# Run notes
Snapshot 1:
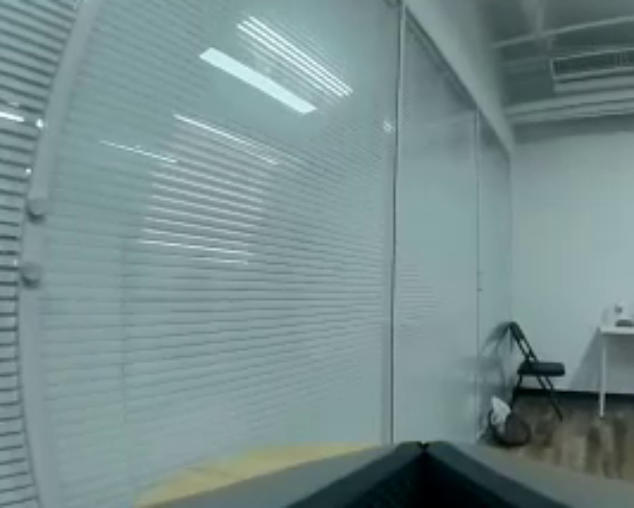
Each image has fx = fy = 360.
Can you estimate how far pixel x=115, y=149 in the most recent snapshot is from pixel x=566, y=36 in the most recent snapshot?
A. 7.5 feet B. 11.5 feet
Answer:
B
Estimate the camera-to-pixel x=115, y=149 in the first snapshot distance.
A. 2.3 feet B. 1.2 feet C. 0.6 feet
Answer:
A
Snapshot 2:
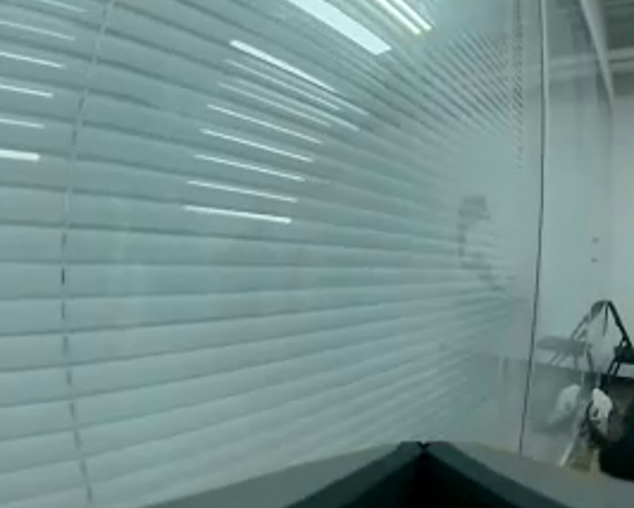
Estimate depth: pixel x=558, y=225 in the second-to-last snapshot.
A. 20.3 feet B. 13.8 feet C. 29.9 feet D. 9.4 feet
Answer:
D
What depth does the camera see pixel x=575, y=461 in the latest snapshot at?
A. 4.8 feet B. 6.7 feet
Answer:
A
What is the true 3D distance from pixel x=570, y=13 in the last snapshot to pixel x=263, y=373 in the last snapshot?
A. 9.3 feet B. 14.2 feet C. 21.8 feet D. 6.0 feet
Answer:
D
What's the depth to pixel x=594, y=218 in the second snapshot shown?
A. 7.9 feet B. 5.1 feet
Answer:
B
